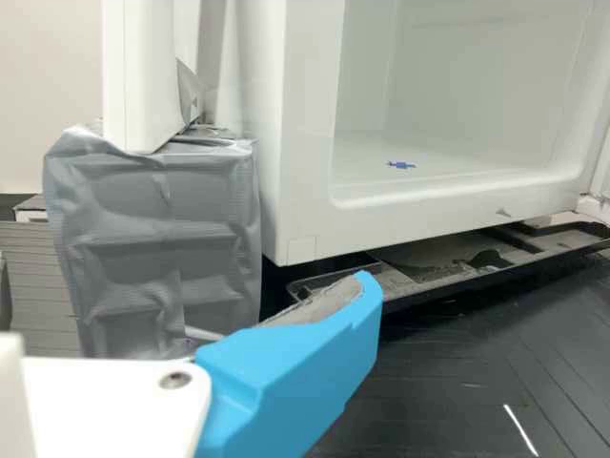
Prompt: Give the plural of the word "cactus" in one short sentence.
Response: The plural of "cactus" is "cacti" or "cactuses".

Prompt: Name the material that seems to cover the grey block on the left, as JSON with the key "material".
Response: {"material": "silver duct tape"}

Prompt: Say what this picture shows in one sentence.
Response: A blue-tipped gripper reaches toward an open white appliance-like box with a small blue mark inside, next to a block wrapped in silver tape.

Prompt: Please tell me the depth of pixel 451,99 as seen from the camera. (in centimetres) Reply in plain English.
Response: Roughly 47 cm from the viewpoint.

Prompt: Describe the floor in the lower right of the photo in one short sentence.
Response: The floor is dark grey or black, with thin lines running across it.

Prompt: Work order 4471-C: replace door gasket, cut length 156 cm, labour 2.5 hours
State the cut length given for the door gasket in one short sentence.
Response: The cut length for the door gasket is 156 cm.

Prompt: What's the range from the camera to the silver-taped block located at 156,239? (in centimetres) Reply in plain English.
Response: The camera is 19 cm from the silver-taped block located at 156,239.

